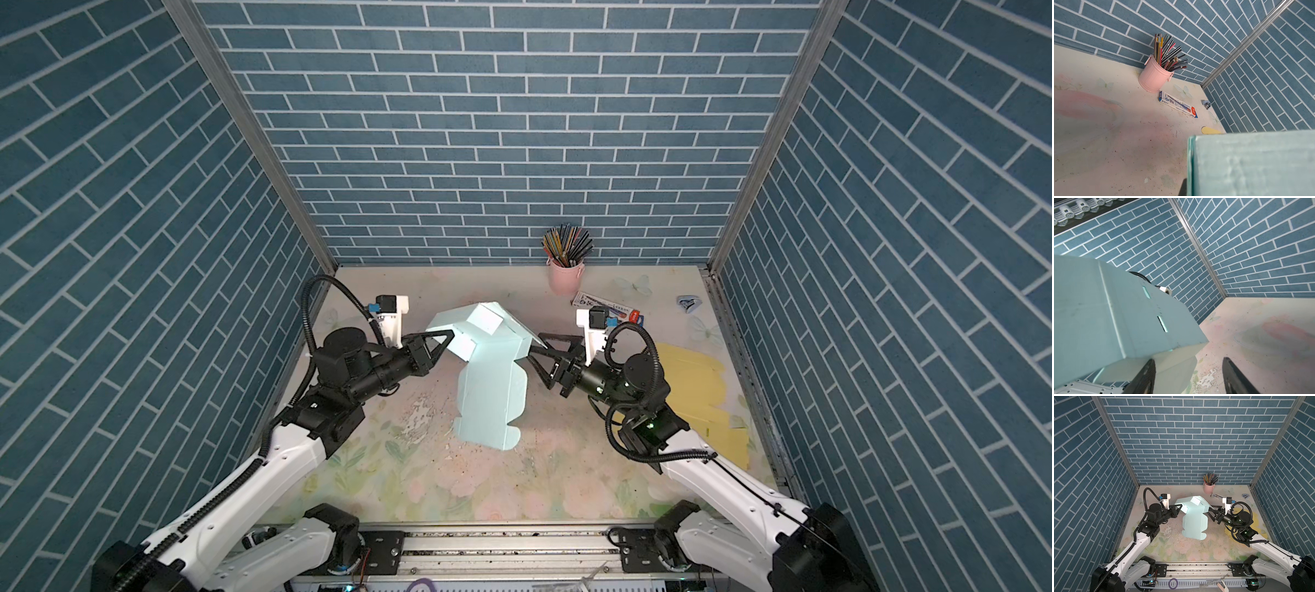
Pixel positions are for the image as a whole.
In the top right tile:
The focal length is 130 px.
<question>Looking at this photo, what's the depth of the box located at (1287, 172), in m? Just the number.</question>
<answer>0.054</answer>
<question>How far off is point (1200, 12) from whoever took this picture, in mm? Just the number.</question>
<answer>546</answer>
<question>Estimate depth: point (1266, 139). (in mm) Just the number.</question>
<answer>63</answer>
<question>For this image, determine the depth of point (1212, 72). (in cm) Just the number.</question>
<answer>91.7</answer>
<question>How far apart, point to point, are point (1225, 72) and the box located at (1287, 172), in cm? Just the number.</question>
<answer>88.1</answer>
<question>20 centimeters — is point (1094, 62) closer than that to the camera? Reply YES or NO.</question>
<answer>NO</answer>
